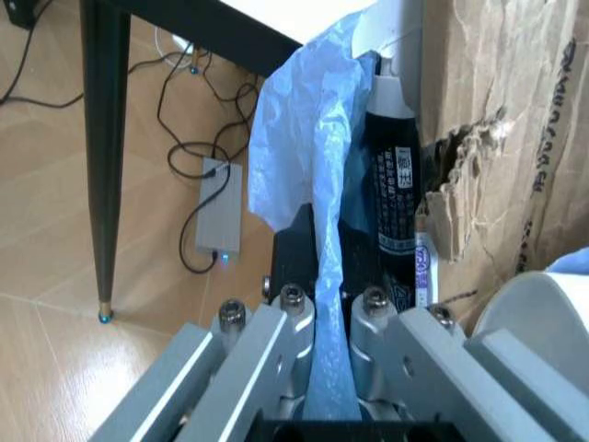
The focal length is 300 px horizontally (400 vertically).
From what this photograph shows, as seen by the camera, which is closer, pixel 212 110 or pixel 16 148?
pixel 16 148

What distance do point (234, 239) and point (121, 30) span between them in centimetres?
66.7

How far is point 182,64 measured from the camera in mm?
1149

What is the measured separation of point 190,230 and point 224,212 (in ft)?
0.367

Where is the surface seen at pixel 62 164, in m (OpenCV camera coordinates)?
(-0.674, -0.136, 0.857)

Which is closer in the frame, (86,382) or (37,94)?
(86,382)

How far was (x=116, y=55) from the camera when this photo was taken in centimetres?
31.8

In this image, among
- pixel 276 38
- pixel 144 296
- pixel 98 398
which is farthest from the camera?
pixel 144 296

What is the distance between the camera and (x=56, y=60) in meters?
0.968

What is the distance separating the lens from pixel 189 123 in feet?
3.492

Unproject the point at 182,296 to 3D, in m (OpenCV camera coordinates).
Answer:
(-0.313, 0.152, 0.845)

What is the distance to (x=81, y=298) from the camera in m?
0.755

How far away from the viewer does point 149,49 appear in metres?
1.119

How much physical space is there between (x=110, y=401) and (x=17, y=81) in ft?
2.588

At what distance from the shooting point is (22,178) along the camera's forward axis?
2.646ft

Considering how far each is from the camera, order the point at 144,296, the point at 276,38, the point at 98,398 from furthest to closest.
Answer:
the point at 144,296 → the point at 98,398 → the point at 276,38

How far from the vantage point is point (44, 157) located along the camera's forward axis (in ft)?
2.777

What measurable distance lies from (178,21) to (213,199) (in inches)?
30.54

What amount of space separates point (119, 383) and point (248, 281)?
39.1 cm

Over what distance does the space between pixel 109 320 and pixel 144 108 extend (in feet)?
1.825

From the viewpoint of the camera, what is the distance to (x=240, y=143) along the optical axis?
1116 millimetres

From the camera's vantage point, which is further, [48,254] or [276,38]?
[48,254]

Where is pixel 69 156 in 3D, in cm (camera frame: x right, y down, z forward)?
(-66.5, -15.7, 87.4)
